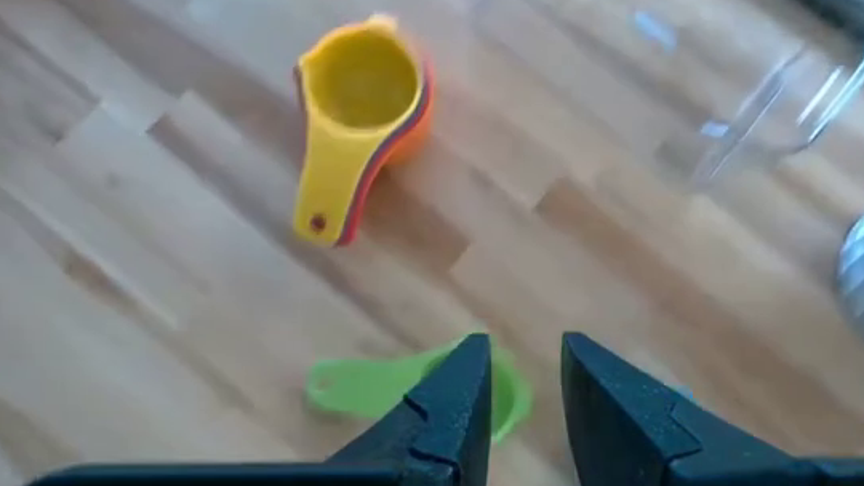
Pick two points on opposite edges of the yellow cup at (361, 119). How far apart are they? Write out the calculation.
Physical size ≈ 11.7 cm
Edge pixels: (361, 210), (363, 23)
Size in pixels = √((363 - 361)² + (210 - 23)²) = 187 px
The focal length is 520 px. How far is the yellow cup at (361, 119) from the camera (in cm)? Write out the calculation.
Depth = focal length × physical size / size in pixels = 520 × 11.7 / 187 = 32.5 cm
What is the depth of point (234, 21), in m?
0.39
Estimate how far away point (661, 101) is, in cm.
39.6
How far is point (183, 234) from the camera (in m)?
0.36
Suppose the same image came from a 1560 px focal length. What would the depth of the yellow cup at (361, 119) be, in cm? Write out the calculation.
Depth = focal length × physical size / size in pixels = 1560 × 11.7 / 187 = 97.6 cm
